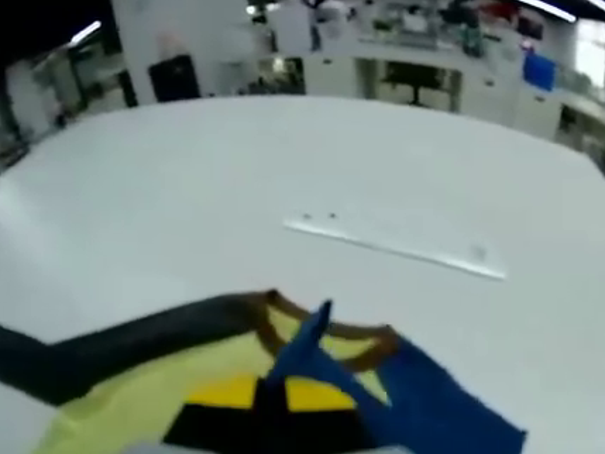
Who's farther from the camera here, point (102,148) or point (206,313)? Tell me briefly.
I think point (102,148).

Who's farther from the camera here, point (167,51) or point (271,137)? Tell me briefly.
I think point (167,51).

Who's farther from the camera here, point (289,75) or point (416,205)? Tell me briefly.
I think point (289,75).

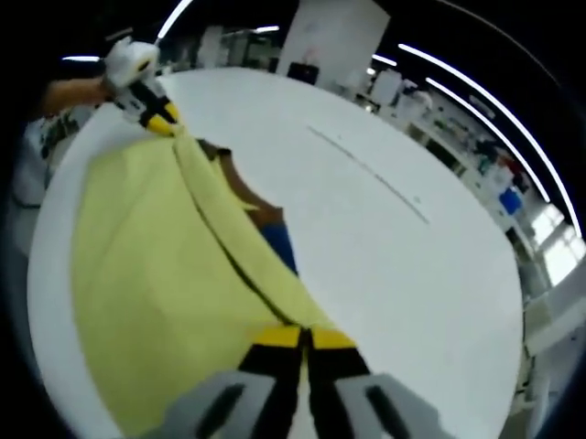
Who's farther from the camera here, point (168,157) or point (243,321)? Tell me briefly.
I think point (168,157).

Who's farther from the camera here, point (336,197) or point (169,361)? Tell me briefly.
I think point (336,197).

Who's farther from the camera here, point (447,282) or point (227,248)? Tell me briefly.
I think point (447,282).

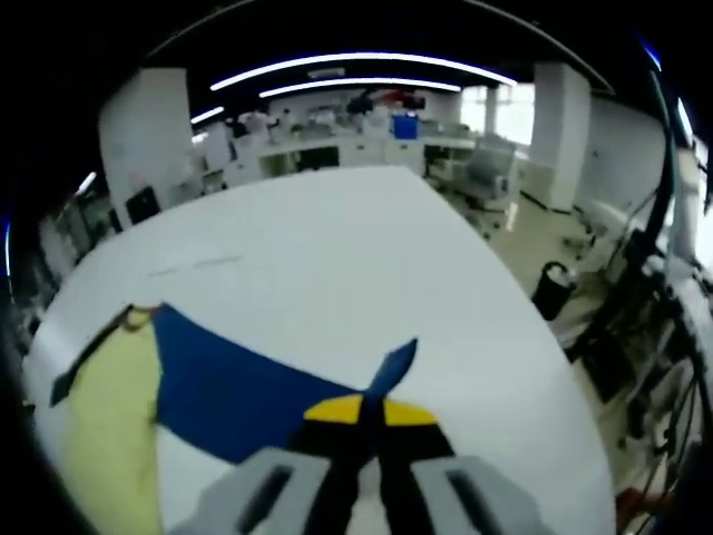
Who's farther from the camera here, point (404,342) or point (410,280)? Tell me briefly.
I think point (410,280).

Who's farther from the camera here, point (470,293) or point (556,330)? Tell me briefly.
I think point (556,330).

Who's farther from the camera here, point (300,331) or point (255,114)? Tell me briefly.
I think point (255,114).

